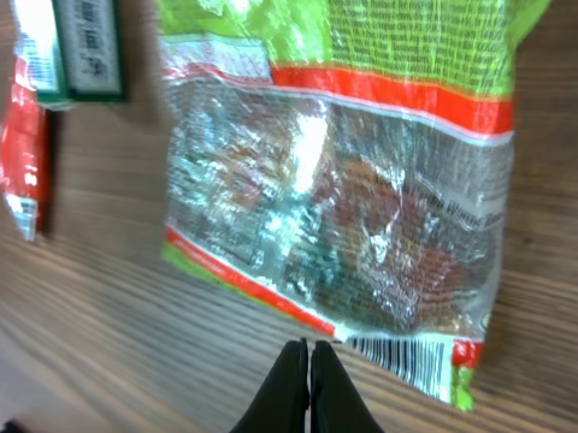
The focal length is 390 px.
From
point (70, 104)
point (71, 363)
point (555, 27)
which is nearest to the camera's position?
point (555, 27)

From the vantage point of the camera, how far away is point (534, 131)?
0.356ft

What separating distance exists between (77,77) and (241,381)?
16.5cm

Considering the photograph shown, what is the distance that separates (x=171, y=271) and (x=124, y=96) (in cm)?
9.2

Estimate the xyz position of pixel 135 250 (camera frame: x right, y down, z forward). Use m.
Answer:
(-0.087, 0.019, 0.226)

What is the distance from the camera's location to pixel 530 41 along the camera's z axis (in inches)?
4.09

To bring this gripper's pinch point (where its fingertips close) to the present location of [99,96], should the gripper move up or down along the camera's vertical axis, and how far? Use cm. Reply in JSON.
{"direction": "up", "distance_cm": 9.1}

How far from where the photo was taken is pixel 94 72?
18.1 centimetres

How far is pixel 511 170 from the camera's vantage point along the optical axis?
114 mm

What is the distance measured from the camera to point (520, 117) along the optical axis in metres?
0.109

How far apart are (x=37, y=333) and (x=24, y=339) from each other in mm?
30

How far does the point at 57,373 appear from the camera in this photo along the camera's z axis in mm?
326

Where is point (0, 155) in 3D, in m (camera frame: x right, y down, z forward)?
(-0.172, -0.036, 0.240)

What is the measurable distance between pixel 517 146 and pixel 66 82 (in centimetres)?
17.9

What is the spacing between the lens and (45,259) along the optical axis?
0.287m

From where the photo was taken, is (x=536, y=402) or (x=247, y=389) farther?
(x=247, y=389)

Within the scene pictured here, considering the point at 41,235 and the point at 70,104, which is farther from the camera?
the point at 41,235

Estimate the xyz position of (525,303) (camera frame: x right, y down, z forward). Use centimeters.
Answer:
(7.6, 2.8, 12.0)

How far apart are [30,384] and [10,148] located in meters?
0.240

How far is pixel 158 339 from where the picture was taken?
0.235 meters

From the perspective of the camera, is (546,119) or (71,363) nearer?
(546,119)

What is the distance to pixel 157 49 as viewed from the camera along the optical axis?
0.179 metres

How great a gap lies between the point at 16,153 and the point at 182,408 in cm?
18.2

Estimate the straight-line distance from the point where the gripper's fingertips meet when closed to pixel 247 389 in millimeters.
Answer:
124

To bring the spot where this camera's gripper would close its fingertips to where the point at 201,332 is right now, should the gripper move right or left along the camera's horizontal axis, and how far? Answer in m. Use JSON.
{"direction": "left", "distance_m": 0.051}

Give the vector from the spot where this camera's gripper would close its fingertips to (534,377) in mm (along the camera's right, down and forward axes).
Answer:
(76, 19, 29)

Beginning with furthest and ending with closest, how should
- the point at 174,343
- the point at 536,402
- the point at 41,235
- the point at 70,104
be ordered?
the point at 41,235, the point at 174,343, the point at 70,104, the point at 536,402
